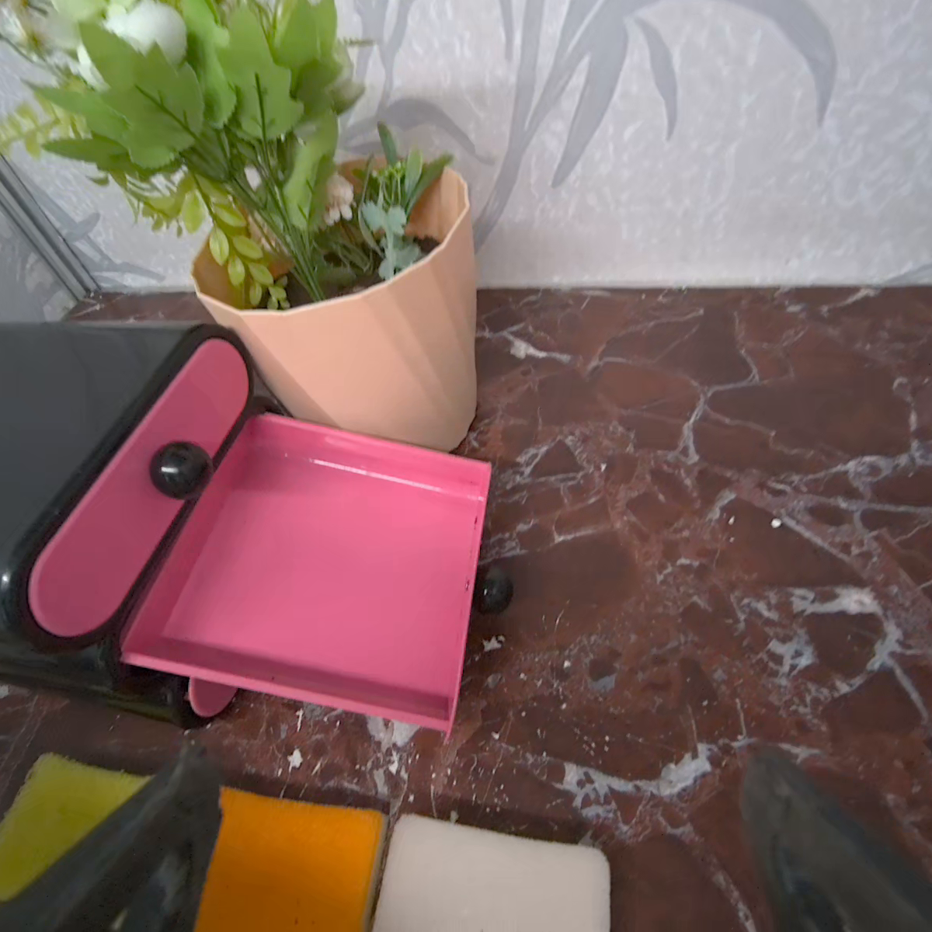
(1) Which direction, right or left, would the sponge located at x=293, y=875 need to go to end up on the other side of the white foam block located at x=464, y=878 as seen by the camera?
Solution: right
(2) Looking from the bottom of the picture upward, is the white foam block located at x=464, y=878 seen later than the round black knob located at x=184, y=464?
Solution: no
(3) With pixel x growing to the right, is the x of the round black knob minus the x of the white foam block located at x=464, y=878 positive or negative?
Solution: negative
(4) I want to add a text label beside the round black knob on its side away from the gripper. Should it go to the left or right of the round black knob?
Solution: left
(5) To move the sponge toward the frame edge it is already nearest, should the wrist yaw left or right?
Solution: right
